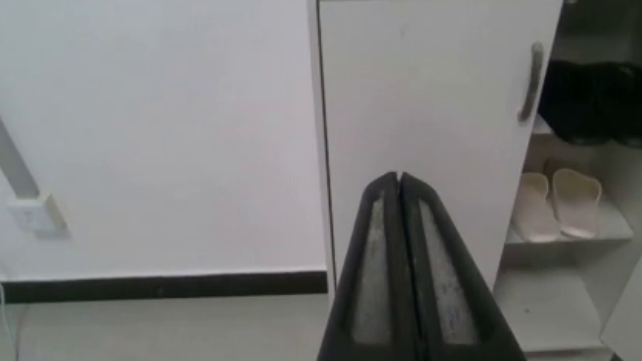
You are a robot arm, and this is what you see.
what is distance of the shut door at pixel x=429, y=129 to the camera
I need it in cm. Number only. 53.4
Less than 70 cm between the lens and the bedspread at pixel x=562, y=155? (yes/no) Not in view.
